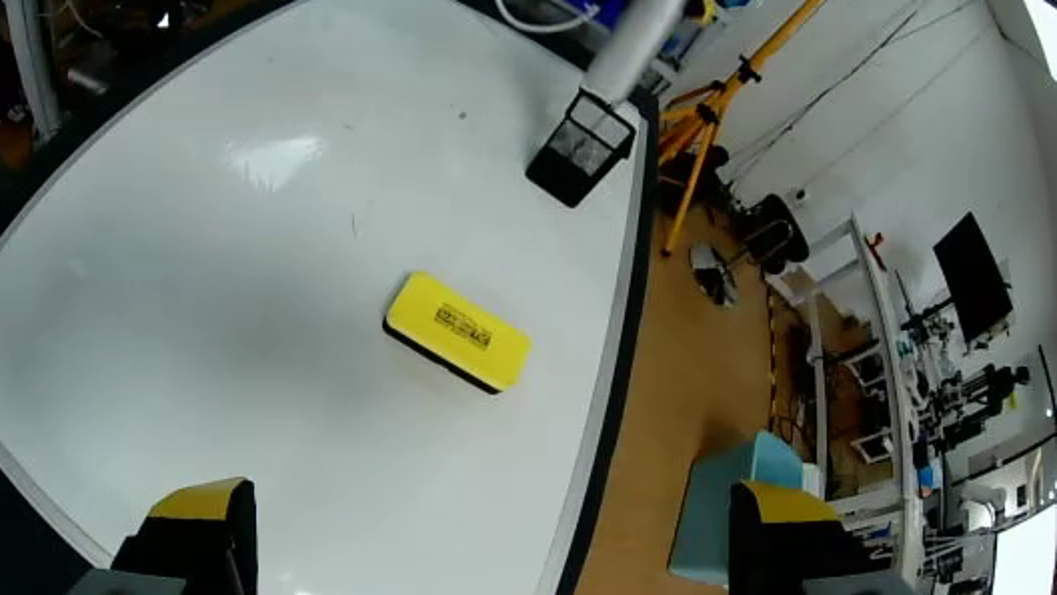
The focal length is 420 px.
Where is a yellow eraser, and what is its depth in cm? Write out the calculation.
Pixel: (431, 317)
Edge pixels: (397, 297), (521, 372)
Size in pixels = sqrt((521 - 397)^2 + (372 - 297)^2) = 145 px
Real size: about 10.9 cm
Distance from the camera = focal length * real size / size in pixels = 420 * 10.9 / 145 = 31.6 cm
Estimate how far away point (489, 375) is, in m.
0.309
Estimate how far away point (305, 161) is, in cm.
35.3
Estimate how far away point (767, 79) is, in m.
1.804
